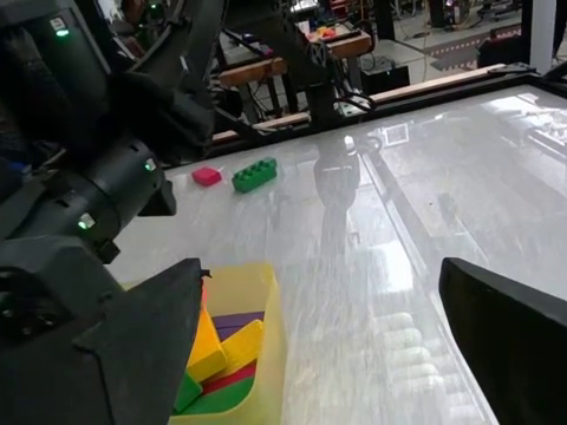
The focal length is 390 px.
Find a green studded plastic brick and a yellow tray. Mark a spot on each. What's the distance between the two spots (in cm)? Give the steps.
Green studded plastic brick: at (260, 172), depth ≈ 60.9 cm
Yellow tray: at (241, 288), depth ≈ 30.6 cm
Offset in the image plane ≈ 12.3 cm
Depth offset = 60.9 − 30.6 = 30.3 cm
Distance = √(offset in the image plane² + depth offset²) = √(12.3² + 30.3²) = 32.7 cm
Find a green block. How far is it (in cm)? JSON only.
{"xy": [220, 400], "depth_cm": 23.5}
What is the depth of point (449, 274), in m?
0.102
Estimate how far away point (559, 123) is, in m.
0.531
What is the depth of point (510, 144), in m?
0.513
